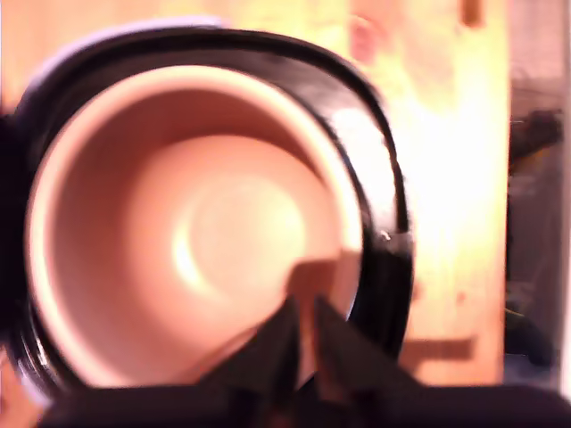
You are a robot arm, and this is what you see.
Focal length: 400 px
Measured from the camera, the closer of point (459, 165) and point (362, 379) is point (362, 379).
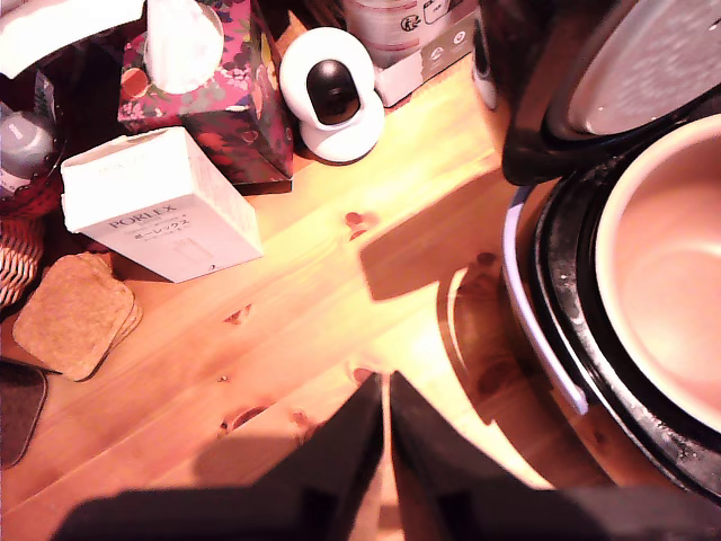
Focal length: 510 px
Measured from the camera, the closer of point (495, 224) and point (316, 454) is point (316, 454).
